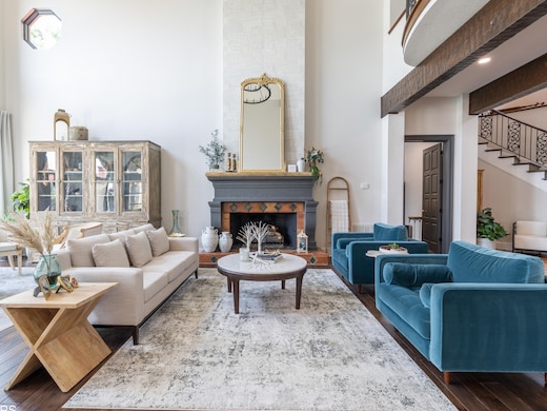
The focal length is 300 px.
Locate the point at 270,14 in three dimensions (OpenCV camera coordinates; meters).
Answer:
(-0.06, -3.44, 5.40)

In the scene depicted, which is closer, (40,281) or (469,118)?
(40,281)

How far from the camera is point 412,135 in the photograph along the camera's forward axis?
5.70m

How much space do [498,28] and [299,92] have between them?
317cm

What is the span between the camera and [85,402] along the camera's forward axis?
5.67 ft

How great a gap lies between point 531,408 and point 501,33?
2.91 metres

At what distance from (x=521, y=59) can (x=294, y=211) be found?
370 cm

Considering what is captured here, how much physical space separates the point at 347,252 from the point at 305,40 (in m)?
4.18

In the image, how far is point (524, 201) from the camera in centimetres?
704

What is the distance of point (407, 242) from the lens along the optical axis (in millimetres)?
3868

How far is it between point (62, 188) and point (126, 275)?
3.84 meters

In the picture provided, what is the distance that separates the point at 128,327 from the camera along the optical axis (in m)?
2.39

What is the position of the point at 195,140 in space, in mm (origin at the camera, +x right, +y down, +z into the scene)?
(-1534, -1257, 5734)

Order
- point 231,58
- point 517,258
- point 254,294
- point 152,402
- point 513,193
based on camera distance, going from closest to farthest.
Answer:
point 152,402, point 517,258, point 254,294, point 231,58, point 513,193

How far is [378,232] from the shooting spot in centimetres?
445

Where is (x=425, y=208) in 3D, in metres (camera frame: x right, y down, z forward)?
(3.21, 0.05, 6.56)

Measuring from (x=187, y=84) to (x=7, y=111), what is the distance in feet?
11.9

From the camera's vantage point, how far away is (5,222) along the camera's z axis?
6.03ft

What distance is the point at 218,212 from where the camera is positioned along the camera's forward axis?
539 cm

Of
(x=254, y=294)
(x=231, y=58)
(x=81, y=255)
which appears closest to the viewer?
(x=81, y=255)

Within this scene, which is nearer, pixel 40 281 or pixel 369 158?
pixel 40 281

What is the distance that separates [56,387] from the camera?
6.11 ft

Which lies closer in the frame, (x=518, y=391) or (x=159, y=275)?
(x=518, y=391)
